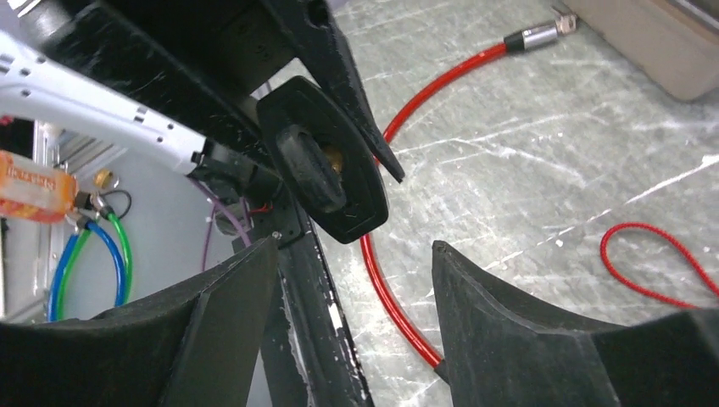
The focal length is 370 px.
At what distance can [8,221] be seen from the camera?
32.11 inches

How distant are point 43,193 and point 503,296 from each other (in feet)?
2.819

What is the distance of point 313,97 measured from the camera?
0.121 meters

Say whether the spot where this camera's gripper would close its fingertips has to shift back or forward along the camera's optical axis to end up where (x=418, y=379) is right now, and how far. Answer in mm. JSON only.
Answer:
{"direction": "forward", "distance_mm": 245}

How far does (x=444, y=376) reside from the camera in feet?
1.218

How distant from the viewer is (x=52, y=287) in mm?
640

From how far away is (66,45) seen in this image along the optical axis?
0.297 ft

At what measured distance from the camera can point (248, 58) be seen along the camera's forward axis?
157 mm

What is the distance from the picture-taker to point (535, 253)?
392 millimetres

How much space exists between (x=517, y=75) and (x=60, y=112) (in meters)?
0.502

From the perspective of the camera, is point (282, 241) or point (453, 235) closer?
point (453, 235)

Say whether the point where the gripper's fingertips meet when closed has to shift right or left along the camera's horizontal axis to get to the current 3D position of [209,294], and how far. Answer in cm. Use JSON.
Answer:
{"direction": "left", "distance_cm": 3.2}

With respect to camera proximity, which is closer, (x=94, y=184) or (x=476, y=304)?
(x=476, y=304)

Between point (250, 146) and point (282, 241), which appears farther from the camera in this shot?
point (282, 241)

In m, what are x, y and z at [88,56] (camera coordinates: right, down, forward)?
(-0.072, -0.038, 0.095)

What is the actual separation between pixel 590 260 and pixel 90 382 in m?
0.416

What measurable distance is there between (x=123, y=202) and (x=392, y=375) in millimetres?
580

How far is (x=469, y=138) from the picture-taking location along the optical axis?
46.4cm

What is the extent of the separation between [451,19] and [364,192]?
0.508 m

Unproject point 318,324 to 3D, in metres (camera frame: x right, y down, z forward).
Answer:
(-0.059, 0.153, 0.458)

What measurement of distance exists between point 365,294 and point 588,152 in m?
0.302

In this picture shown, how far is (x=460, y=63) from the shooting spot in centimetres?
49.7

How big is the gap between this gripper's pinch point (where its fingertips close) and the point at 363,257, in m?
0.320

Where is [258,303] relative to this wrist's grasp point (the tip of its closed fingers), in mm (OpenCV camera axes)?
(-31, 16, -24)

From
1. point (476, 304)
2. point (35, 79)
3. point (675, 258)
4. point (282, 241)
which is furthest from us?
point (282, 241)

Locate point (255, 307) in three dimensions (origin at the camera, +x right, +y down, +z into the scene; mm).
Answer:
(-37, 35, 122)

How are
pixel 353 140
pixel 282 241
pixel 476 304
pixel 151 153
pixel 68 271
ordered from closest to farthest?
pixel 476 304 < pixel 353 140 < pixel 151 153 < pixel 282 241 < pixel 68 271
